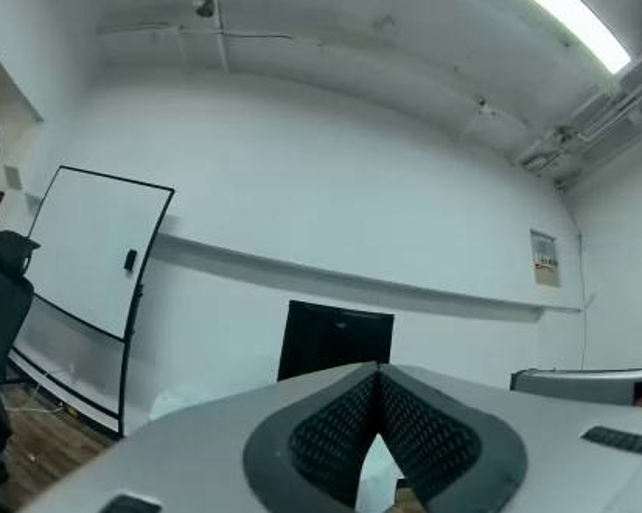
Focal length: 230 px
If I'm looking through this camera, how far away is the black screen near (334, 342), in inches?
33.0 in
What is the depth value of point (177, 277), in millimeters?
1490 mm
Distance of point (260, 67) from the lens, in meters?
1.726 m
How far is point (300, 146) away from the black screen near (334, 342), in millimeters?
1365 mm
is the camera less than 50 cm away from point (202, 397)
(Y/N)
N
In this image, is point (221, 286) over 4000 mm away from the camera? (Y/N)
N
